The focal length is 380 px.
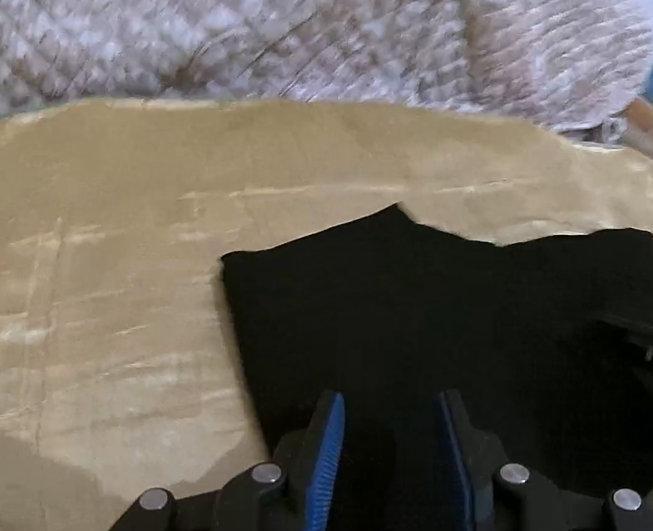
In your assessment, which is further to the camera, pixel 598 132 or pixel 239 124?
pixel 598 132

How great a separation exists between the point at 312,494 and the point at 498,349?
0.151 meters

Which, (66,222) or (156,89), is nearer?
(66,222)

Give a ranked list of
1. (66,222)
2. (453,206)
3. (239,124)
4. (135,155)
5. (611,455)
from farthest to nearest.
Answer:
1. (239,124)
2. (453,206)
3. (135,155)
4. (66,222)
5. (611,455)

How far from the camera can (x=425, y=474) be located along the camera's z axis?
5.22 inches

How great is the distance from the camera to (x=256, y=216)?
9.55 inches

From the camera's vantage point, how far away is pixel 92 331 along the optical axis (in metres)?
0.157

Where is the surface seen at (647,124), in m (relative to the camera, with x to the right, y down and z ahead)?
(0.723, -0.359, 0.614)

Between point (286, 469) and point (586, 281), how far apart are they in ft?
0.872

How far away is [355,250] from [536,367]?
0.409 ft

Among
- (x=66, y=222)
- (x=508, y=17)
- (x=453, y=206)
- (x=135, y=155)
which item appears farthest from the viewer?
(x=508, y=17)

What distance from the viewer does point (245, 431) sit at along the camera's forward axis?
141mm

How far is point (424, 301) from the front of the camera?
0.204 m

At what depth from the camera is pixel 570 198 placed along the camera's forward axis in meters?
0.370

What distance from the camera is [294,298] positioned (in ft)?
0.627

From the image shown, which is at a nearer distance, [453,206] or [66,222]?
[66,222]

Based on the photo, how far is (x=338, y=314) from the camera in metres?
0.188

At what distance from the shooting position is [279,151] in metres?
0.306

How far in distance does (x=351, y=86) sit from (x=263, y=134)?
0.219 metres

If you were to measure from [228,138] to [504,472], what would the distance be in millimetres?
312

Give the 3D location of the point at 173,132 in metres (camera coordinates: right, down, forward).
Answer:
(-0.136, -0.116, 0.301)

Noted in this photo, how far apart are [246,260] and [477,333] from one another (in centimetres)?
13.1

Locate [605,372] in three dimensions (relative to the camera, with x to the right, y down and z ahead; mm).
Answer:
(171, 65, 184)
